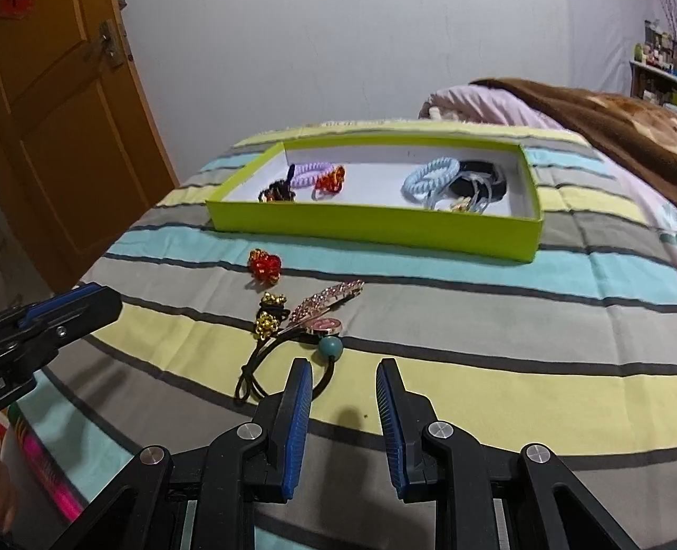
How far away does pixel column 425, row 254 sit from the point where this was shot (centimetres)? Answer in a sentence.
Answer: Pixel column 425, row 254 appears at a camera distance of 21.9 centimetres.
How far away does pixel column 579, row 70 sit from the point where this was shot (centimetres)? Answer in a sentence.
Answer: Pixel column 579, row 70 appears at a camera distance of 117.3 centimetres.
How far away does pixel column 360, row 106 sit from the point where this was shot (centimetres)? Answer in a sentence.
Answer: Pixel column 360, row 106 appears at a camera distance of 128.1 centimetres.
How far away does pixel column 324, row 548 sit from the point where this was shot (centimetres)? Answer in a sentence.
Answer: Pixel column 324, row 548 appears at a camera distance of 9.5 centimetres.
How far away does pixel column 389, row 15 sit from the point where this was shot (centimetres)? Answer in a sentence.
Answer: Pixel column 389, row 15 appears at a camera distance of 101.4 centimetres.
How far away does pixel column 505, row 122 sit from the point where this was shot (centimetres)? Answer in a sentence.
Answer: Pixel column 505, row 122 appears at a camera distance of 52.1 centimetres.
